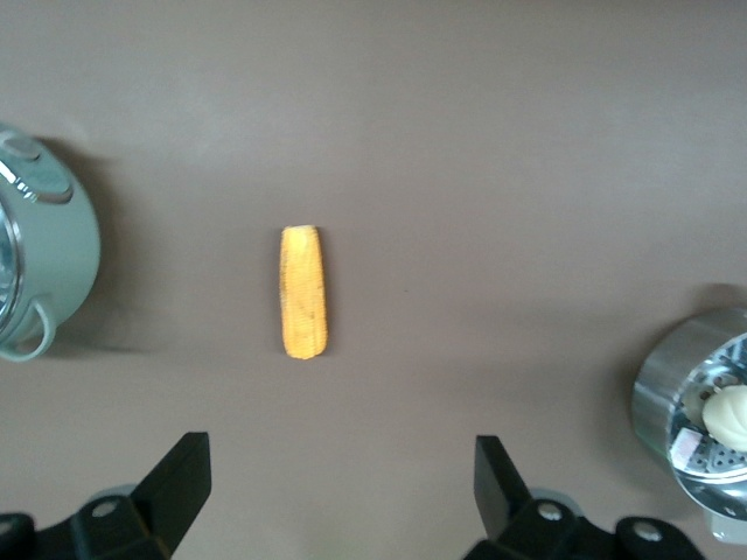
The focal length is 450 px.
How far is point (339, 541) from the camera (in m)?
0.619
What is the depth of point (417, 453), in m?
0.591
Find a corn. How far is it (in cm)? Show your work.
Position in the image: (304, 291)
Opposite edges: (298, 227), (307, 358)
Apparent size = sqrt((307 - 298)^2 + (358 - 227)^2) = 131 px
True size: about 15.2 cm
Depth = focal length * true size / apparent size = 450 * 15.2 / 131 = 52.2 cm
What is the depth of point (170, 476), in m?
0.121
